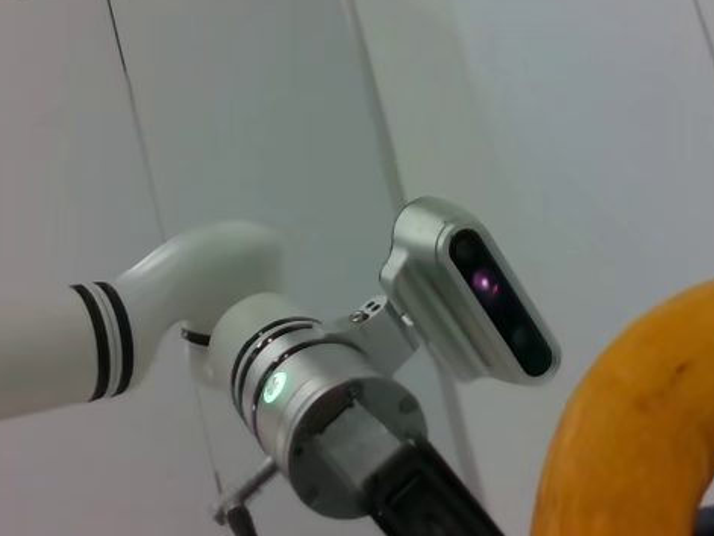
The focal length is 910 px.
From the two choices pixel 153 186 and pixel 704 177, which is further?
pixel 153 186

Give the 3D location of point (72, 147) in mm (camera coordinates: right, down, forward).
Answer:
(-458, -194, 1491)

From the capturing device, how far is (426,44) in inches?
47.90

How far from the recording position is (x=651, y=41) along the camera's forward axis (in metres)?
0.711

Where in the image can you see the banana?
(646, 445)

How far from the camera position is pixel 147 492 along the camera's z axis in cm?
142.8

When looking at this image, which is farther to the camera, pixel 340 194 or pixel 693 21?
pixel 340 194

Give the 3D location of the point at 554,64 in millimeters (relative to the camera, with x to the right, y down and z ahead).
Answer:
(185, -192, 854)

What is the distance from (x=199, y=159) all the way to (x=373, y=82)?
31.3 cm

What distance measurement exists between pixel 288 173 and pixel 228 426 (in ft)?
1.359

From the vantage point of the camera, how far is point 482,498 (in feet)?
4.643

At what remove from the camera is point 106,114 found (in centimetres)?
150.2

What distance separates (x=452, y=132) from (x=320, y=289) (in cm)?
41.0

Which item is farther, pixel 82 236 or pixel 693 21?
pixel 82 236

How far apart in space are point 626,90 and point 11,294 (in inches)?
41.37

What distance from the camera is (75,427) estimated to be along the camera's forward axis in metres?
1.435

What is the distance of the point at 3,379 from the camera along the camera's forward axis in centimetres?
43.2

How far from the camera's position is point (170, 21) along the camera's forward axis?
5.017 feet
